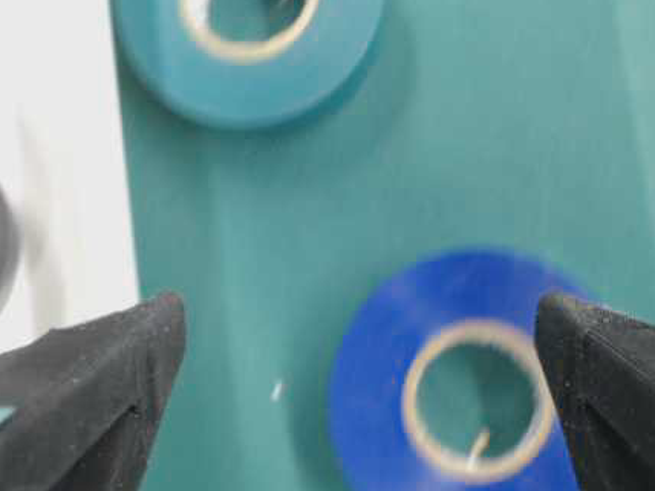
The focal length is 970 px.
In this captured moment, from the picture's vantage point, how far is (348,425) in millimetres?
241

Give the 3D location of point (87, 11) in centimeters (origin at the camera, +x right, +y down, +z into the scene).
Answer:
(-5.8, -5.6, 23.7)

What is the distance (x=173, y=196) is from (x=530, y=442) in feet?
0.382

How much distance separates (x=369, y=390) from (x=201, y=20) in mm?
109

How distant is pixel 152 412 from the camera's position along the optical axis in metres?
0.151

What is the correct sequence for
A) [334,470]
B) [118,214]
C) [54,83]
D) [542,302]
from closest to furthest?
[542,302]
[118,214]
[334,470]
[54,83]

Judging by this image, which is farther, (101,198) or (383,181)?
(383,181)

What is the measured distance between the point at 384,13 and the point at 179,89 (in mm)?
62

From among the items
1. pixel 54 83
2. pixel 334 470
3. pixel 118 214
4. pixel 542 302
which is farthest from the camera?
pixel 54 83

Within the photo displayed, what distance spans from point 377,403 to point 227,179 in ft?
0.249

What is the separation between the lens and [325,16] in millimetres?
258

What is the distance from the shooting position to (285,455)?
0.257m

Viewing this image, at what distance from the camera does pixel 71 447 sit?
0.120 meters

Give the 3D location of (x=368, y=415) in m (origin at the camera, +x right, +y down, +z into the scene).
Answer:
(0.010, 0.042, 0.241)

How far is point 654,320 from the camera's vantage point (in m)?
0.256

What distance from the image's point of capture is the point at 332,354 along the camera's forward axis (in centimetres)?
26.1

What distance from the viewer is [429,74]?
0.271m

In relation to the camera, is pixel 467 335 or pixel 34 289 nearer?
pixel 467 335

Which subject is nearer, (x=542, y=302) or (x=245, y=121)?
(x=542, y=302)

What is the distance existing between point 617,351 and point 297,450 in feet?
0.480

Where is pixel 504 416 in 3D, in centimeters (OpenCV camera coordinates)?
(4.6, 4.5, 25.4)

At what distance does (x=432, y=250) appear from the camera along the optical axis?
26.3cm

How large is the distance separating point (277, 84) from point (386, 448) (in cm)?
9.8
